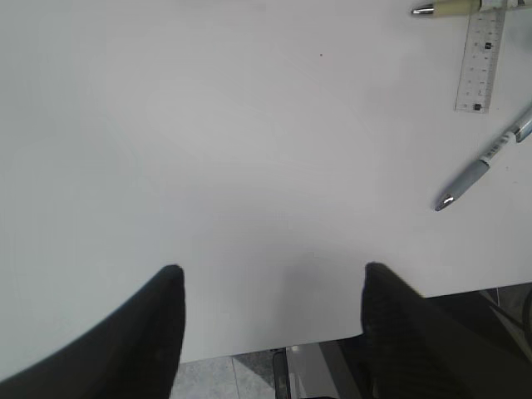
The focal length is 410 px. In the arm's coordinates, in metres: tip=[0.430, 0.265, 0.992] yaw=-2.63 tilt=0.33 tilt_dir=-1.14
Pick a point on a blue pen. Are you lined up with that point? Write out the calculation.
Blue pen: at (481, 165)
Spot straight below the gripper: (262, 214)
Error right in the picture ≈ 0.183 m
Error up in the picture ≈ 0.043 m
Picture right, in the arm's axes = (cos(yaw), sin(yaw)) = (cos(-2.63), sin(-2.63)) = (-0.872, -0.490)
Picture up, in the arm's axes = (-sin(yaw), cos(yaw)) = (0.490, -0.872)
Move = error right × picture right + error up × picture up = 0.183 × (-0.872, -0.490) + 0.043 × (0.490, -0.872) = (-0.139, -0.127) m
Target = tip + move = (0.430, 0.265) + (-0.139, -0.127) = (0.291, 0.138) m
Distance to move = √((-0.139)² + (-0.127)²) = 0.188 m
Lined up (within 0.02 m)? 0.188 ≥ 0.02, so no
